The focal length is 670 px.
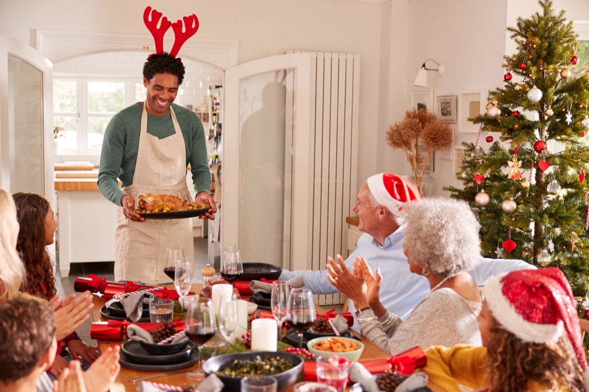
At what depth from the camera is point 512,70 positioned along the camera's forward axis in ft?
12.0

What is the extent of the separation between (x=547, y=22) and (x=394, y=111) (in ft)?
6.66

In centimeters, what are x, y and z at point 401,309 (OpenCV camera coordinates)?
(44, 47, 278)

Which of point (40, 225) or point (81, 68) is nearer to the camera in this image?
point (40, 225)

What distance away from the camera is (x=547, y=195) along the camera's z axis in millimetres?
3558

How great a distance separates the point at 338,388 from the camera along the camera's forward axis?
167 centimetres

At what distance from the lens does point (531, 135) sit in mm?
3538

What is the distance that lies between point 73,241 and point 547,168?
4.61 meters

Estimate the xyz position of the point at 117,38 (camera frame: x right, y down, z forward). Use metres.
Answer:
(-1.29, -1.16, 4.87)

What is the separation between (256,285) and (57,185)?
4106mm

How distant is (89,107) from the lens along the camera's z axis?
31.9 ft

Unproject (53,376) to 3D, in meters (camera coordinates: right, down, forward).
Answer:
(-0.89, 0.67, 2.46)

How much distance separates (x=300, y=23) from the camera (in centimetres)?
530

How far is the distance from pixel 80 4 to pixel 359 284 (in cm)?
343

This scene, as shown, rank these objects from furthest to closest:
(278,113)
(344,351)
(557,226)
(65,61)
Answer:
(65,61)
(278,113)
(557,226)
(344,351)

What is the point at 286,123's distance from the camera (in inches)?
211

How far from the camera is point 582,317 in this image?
344 cm

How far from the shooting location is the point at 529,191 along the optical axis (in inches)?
141

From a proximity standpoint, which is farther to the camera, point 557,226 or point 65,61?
point 65,61

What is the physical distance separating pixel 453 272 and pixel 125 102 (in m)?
8.25

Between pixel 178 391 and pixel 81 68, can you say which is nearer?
pixel 178 391

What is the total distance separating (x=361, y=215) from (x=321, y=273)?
0.34 m

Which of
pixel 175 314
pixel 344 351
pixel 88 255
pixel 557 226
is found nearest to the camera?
pixel 344 351
